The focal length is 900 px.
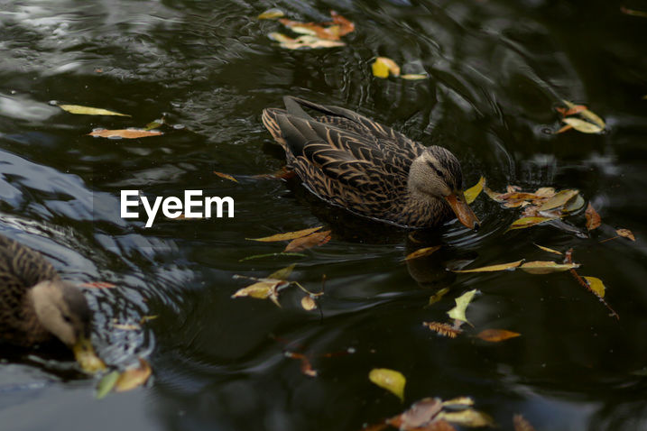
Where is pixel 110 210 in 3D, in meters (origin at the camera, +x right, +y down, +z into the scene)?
(-1.32, -0.03, 5.48)

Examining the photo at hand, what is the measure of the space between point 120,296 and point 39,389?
728mm

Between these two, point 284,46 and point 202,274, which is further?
point 284,46

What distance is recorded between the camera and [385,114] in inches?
269

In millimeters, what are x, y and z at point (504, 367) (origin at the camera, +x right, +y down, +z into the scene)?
(941, 792, 4764)

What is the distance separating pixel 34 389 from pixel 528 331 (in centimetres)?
262

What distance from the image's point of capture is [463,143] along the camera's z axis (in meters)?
6.58

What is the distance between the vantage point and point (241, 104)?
22.1 feet

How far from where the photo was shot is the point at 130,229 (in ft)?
17.6

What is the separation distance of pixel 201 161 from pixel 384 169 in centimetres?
124

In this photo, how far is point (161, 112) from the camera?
648 centimetres

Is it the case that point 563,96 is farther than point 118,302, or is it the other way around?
point 563,96

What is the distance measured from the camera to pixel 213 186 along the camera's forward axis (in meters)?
5.88

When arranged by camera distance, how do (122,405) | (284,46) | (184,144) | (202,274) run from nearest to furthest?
(122,405)
(202,274)
(184,144)
(284,46)

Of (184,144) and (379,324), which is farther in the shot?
(184,144)

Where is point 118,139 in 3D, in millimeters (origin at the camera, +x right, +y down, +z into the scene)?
(-1418, -528, 6134)

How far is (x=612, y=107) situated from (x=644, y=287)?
82.4 inches

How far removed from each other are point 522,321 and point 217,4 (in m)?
4.12

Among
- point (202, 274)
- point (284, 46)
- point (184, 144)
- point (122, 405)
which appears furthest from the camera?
point (284, 46)

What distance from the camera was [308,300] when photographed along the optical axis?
4.97 metres

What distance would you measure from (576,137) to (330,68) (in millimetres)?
1950

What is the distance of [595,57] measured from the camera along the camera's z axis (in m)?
7.61

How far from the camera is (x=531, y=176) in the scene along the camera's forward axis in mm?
6241
